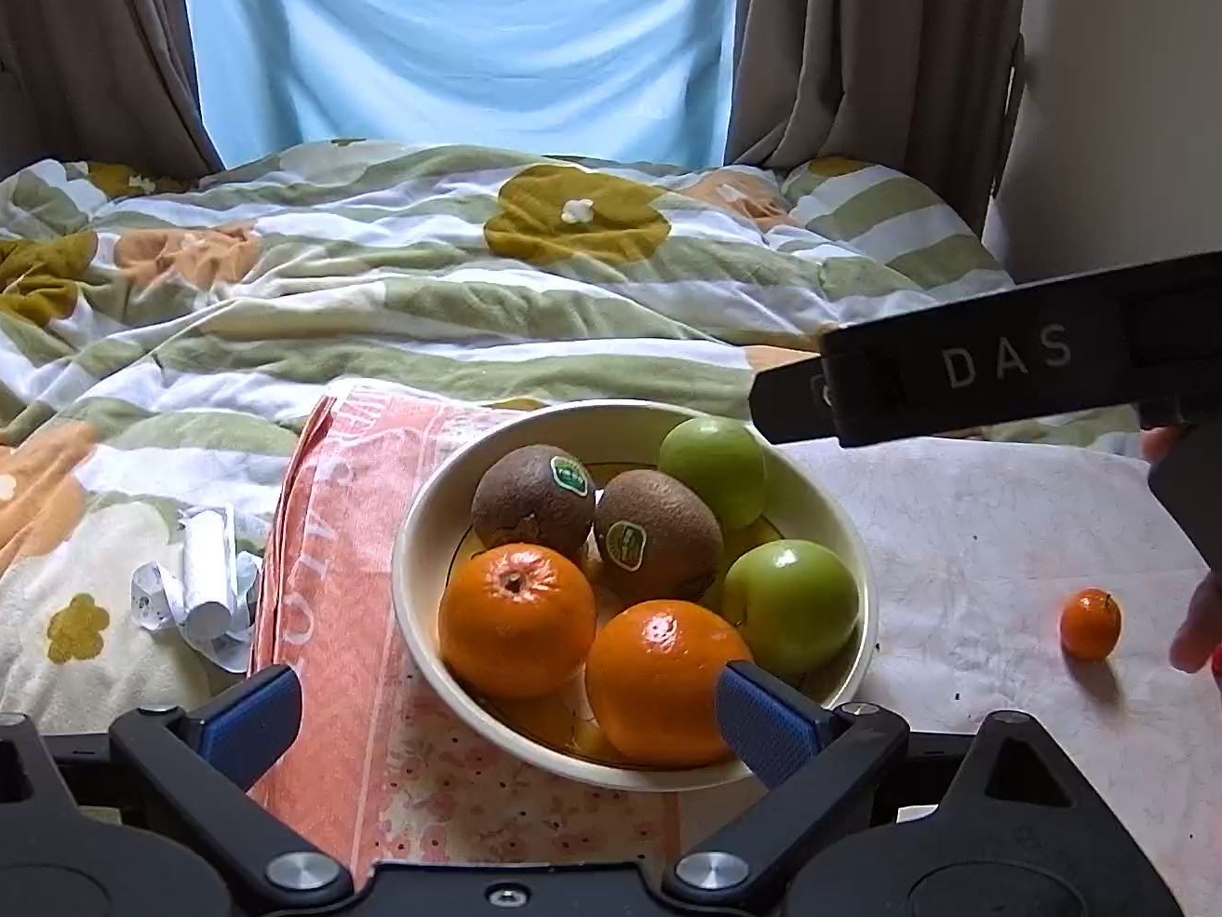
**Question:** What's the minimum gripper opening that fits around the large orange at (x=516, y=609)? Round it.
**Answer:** 6 centimeters.

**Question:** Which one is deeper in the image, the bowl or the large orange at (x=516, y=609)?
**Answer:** The bowl.

